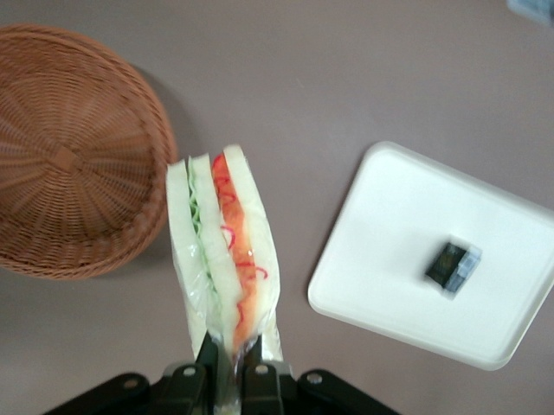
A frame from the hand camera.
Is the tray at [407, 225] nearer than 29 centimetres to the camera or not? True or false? False.
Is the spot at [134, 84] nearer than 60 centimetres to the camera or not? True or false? True.
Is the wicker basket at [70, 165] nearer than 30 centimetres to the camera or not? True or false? False.
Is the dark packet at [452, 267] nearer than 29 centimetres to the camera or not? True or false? False.
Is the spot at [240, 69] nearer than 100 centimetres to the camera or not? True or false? True.
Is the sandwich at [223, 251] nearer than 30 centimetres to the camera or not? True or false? True.
